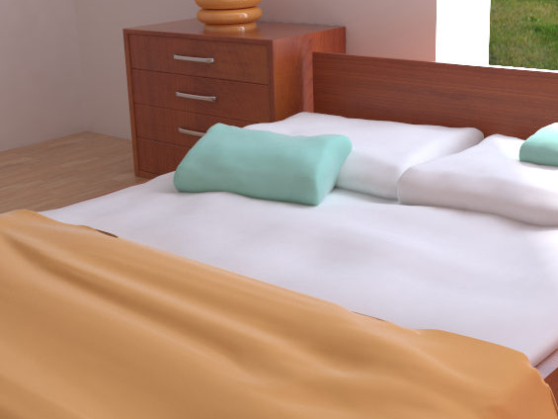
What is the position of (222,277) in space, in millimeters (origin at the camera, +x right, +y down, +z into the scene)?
(-111, 132, 1719)

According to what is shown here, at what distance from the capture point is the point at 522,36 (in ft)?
16.0

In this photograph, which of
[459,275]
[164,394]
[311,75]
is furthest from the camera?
[311,75]

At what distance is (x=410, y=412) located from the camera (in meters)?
1.25

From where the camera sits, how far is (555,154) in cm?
218

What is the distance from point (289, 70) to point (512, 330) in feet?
5.65

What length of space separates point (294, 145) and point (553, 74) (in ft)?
2.59

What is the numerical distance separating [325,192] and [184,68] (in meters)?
1.24

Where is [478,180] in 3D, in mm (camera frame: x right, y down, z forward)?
(486, -72, 2150)

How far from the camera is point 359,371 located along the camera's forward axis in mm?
1358

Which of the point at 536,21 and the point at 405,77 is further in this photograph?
the point at 536,21

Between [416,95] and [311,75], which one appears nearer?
[416,95]

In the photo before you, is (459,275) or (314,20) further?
(314,20)

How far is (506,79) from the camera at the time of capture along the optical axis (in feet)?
8.58

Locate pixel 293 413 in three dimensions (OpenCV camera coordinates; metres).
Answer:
(0.02, 0.28, 1.24)

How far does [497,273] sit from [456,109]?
1.05 m

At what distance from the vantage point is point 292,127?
8.89 ft

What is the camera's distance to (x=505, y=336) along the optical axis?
1.52m

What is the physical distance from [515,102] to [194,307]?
1420 mm

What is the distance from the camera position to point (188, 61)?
329 centimetres

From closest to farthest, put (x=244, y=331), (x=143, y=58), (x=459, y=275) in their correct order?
1. (x=244, y=331)
2. (x=459, y=275)
3. (x=143, y=58)

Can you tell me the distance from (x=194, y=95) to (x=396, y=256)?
1.61 metres

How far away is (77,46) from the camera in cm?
439
